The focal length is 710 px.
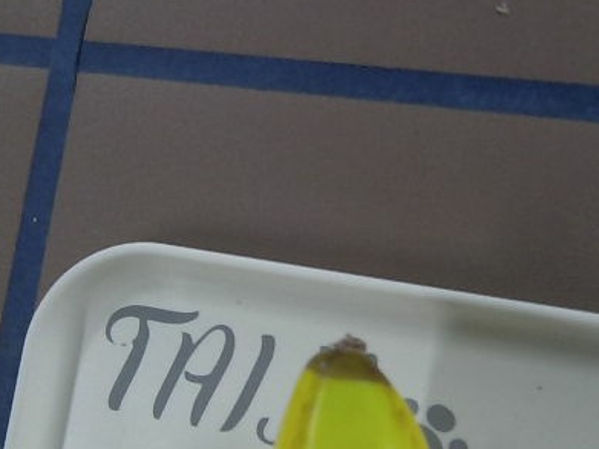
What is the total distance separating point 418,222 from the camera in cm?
19.3

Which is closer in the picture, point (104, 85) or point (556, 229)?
point (556, 229)

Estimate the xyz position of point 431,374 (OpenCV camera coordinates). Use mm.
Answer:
(34, 39, 184)

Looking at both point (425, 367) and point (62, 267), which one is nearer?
point (425, 367)

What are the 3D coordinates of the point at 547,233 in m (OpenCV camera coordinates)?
(0.065, 0.002, 0.186)

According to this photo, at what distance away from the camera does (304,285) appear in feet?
0.625

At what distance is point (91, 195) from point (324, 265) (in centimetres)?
7.4

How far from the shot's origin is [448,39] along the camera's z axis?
19.9 centimetres

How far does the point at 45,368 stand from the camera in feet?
0.655

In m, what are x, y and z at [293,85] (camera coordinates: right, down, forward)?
(-0.002, -0.040, 0.207)

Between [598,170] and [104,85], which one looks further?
[104,85]

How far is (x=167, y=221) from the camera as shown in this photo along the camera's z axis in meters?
0.208

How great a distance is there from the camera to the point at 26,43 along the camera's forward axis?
0.226m

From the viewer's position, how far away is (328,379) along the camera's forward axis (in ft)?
0.495

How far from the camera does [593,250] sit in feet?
0.600

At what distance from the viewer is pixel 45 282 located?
0.213 metres

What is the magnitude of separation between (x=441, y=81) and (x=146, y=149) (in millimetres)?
87

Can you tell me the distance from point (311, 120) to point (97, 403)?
3.99 inches

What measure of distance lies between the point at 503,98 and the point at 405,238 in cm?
4.6

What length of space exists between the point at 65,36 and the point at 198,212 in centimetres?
7.2
